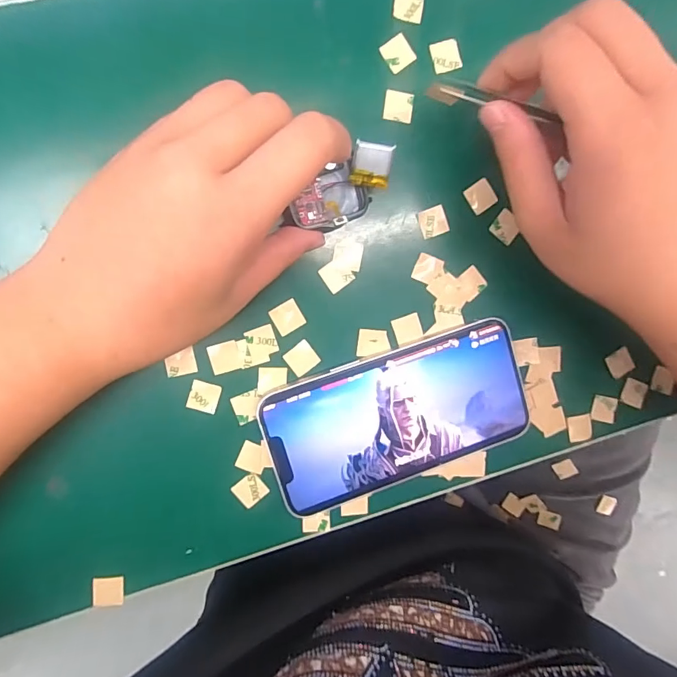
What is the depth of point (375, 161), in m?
0.218
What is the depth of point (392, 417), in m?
0.241
